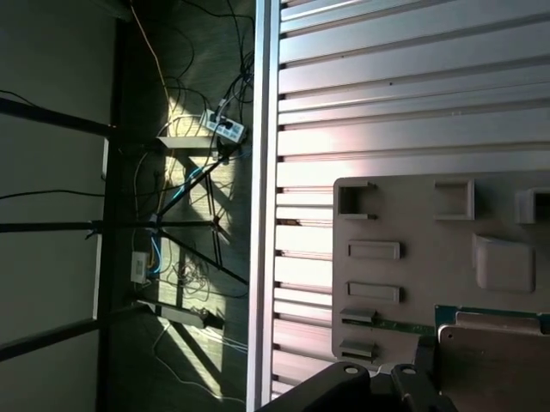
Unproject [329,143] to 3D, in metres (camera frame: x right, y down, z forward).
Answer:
(0.060, -0.073, 0.370)

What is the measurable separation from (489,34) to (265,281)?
0.344 m

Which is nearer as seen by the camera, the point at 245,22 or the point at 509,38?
the point at 509,38

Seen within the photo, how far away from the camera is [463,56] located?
1.124 feet

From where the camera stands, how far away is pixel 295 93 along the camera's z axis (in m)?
0.383

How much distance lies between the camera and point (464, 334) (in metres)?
0.141

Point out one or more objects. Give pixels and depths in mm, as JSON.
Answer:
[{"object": "flat tan-grey plate", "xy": [495, 360], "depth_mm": 137}]

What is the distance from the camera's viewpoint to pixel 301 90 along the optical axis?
0.378 m

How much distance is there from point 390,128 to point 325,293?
0.621 ft

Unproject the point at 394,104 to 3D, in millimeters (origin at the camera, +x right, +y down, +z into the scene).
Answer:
(126, -113, 358)

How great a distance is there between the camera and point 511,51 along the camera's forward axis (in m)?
0.331

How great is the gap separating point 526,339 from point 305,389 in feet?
0.314

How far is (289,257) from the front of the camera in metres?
0.379

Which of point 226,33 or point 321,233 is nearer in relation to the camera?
point 321,233

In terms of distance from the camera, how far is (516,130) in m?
0.325

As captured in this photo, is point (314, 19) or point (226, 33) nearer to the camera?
point (314, 19)

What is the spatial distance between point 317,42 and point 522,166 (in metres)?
0.244

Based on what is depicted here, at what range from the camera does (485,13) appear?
0.340 meters
